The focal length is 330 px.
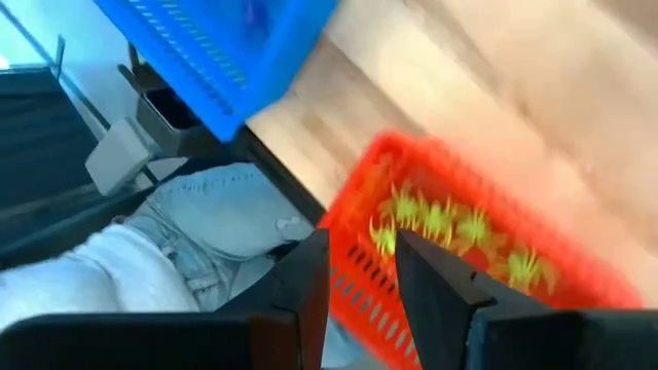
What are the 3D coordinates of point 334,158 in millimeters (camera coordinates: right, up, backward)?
(0, 18, -230)

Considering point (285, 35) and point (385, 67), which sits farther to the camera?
point (385, 67)

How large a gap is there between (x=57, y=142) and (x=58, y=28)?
66.8 cm

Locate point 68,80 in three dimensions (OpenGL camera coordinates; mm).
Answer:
(-1687, 660, -2086)

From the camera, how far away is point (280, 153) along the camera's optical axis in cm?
25.3

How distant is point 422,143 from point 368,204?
4.7 cm

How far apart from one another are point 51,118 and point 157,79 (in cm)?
234.5

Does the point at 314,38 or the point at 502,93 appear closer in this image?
the point at 502,93

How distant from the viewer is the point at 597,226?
165 millimetres

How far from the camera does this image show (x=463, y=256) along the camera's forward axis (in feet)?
0.655

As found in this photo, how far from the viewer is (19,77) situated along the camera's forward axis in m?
1.957

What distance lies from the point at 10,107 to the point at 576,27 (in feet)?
8.525

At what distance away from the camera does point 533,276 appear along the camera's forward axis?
18.3cm

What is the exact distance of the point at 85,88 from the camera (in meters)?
2.021

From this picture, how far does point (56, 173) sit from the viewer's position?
184.9 centimetres

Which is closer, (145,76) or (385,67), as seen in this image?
(385,67)

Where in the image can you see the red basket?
(412, 163)

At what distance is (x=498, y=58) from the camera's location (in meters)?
0.161
